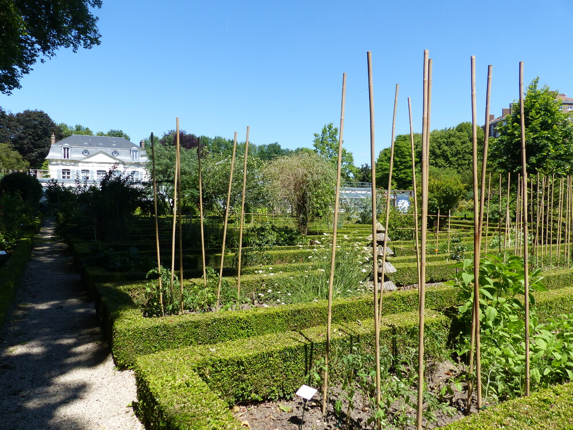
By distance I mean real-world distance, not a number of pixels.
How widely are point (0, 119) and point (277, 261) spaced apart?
167 feet

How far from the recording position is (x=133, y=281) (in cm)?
613

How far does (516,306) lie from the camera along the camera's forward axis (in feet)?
11.1

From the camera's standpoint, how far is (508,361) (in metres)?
2.91

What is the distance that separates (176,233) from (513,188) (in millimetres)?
12900

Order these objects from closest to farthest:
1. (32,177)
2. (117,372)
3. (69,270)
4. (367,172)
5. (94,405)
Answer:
(94,405), (117,372), (69,270), (32,177), (367,172)

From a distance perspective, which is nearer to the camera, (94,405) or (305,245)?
(94,405)

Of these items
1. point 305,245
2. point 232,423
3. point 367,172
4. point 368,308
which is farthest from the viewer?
point 367,172

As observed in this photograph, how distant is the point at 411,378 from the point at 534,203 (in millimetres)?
11130

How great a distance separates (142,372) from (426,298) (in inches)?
147

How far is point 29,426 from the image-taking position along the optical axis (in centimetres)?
292

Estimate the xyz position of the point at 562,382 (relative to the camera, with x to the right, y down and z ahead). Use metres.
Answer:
(2.22, 1.35, 3.00)

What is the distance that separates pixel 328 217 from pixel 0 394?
12.2 m

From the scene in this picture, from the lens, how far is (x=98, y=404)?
10.7ft

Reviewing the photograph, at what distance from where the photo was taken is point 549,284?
6.09 meters

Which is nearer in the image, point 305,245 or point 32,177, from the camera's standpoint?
point 305,245

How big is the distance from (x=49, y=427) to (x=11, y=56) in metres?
9.86

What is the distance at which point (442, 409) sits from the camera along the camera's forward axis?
2.44 metres

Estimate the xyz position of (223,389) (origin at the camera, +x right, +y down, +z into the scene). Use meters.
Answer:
(-0.51, 1.42, 3.05)

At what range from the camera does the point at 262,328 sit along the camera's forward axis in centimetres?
432

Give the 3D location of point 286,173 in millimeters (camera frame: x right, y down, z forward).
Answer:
(11, -1662, 14914)

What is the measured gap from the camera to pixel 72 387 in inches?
140

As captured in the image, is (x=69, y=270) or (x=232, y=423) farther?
(x=69, y=270)
